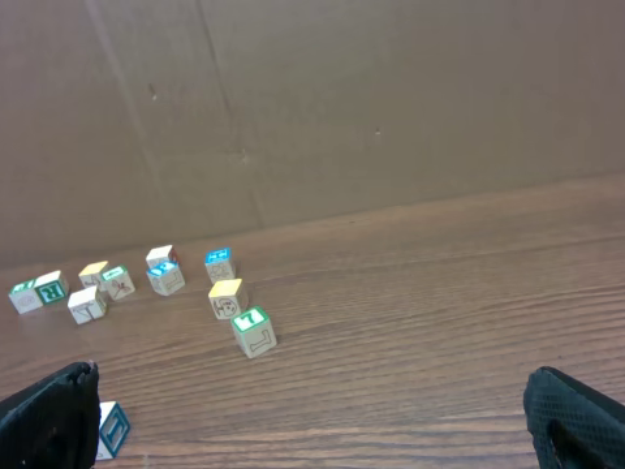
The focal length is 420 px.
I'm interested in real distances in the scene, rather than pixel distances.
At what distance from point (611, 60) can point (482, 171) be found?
195mm

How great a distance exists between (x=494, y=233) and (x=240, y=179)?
0.35 metres

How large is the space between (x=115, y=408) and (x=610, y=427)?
0.35m

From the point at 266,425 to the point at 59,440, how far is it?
10.10 inches

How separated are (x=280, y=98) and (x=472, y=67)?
246 millimetres

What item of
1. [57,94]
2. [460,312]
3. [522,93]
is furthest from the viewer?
[57,94]

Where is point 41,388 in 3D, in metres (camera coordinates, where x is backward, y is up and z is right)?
(-0.079, -0.029, -0.050)

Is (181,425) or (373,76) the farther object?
(373,76)

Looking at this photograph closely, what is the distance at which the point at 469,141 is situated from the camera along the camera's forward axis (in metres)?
0.56

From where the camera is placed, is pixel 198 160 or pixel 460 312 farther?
pixel 198 160

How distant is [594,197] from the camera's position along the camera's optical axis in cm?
51.6

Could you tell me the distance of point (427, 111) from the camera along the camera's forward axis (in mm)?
545

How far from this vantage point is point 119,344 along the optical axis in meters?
0.46

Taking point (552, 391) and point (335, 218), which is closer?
point (552, 391)

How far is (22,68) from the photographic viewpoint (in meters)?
0.58

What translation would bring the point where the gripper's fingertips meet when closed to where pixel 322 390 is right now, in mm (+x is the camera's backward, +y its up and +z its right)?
(-241, -89, 6)

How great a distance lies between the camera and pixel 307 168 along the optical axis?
59.9 centimetres

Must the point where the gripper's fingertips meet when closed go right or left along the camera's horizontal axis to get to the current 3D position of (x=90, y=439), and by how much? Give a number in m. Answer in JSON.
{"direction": "left", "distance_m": 0.050}

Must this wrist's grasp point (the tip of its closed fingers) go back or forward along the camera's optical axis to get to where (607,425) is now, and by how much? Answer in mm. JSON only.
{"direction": "back", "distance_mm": 27}

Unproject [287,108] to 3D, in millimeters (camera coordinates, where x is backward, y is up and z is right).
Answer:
(-565, 168, -33)

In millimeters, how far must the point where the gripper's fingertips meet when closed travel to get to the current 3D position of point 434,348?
279

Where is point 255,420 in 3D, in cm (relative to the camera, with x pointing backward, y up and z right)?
(-32.4, -14.2, -4.3)

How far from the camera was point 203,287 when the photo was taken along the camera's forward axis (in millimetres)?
526

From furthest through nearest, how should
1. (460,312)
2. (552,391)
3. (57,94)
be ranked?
(57,94) → (460,312) → (552,391)

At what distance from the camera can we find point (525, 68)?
1.674 ft

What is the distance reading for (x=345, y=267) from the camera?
1.622ft

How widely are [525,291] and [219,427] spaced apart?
0.29 meters
